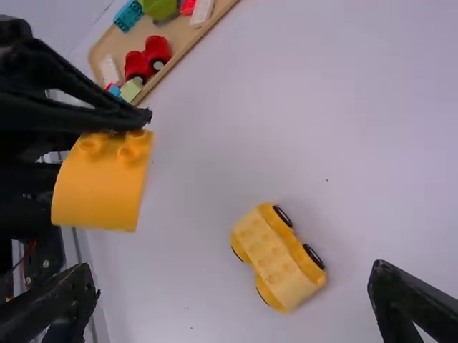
Operator: An arrow drawn on the photo from the car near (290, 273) to the block near (101, 180) points which way horizontally, left or right?
Robot: Left
Operator: If a detector's box slid from the block near (101, 180) onto the car by mistake, did it slide left or right?
Robot: Right
Operator: Suppose the car and the block near (101, 180) were aligned directly in front of the lens, one behind the other. Which would hide the other, the block near (101, 180) or the car?
Robot: The block
